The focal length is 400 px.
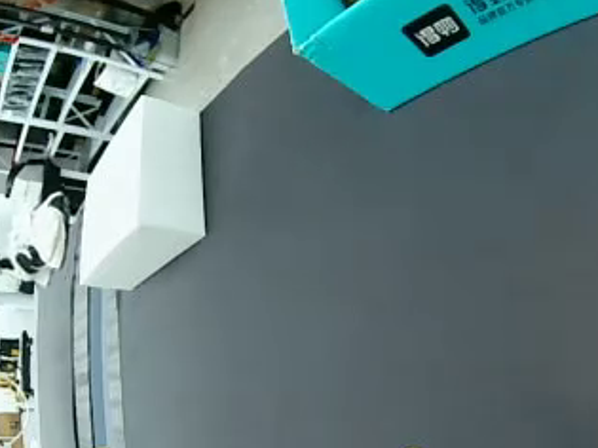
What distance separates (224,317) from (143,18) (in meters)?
3.708

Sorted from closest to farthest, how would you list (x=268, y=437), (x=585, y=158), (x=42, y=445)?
(x=585, y=158) → (x=268, y=437) → (x=42, y=445)

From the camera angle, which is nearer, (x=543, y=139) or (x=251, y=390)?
(x=543, y=139)

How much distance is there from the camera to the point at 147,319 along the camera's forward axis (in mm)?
862

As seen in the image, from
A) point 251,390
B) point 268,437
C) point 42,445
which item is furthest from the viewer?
point 42,445

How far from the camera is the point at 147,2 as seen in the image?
13.003 feet

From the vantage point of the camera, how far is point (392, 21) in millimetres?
347

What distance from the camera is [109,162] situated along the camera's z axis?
32.86 inches

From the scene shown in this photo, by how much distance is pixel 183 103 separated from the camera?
292.1cm

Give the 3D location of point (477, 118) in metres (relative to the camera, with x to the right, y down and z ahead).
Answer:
(0.192, -0.122, 0.395)

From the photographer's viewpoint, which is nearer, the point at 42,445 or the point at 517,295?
the point at 517,295

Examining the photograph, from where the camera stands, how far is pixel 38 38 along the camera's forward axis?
2565mm

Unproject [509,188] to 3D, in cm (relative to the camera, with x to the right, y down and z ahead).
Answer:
(20.7, -4.4, 35.5)

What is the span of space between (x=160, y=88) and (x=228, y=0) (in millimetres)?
1052

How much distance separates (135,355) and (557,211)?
3.001ft

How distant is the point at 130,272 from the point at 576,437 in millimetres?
851

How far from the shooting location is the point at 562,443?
0.255 m

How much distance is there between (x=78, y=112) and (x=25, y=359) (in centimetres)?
272.9

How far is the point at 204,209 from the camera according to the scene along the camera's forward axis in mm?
750

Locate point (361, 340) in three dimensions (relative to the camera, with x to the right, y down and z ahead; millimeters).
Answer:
(74, 132, 441)

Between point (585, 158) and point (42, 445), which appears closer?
point (585, 158)

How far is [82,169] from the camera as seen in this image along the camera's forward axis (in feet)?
14.954

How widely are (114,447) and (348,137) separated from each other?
3.373ft
